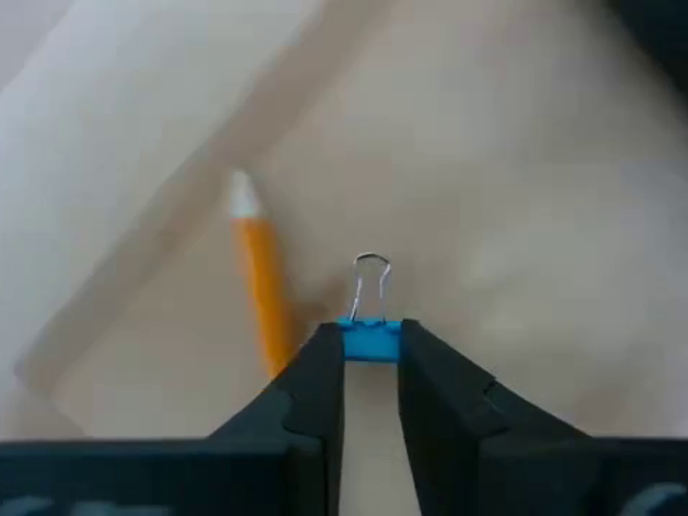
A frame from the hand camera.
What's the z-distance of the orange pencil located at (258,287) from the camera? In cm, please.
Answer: 11.6cm.
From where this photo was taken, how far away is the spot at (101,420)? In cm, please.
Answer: 12.5cm.
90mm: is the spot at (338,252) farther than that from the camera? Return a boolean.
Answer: True
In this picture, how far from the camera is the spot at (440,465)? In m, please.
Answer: 0.072m.
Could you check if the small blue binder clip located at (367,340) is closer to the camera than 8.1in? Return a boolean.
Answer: True
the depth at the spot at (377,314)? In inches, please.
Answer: 4.9in.
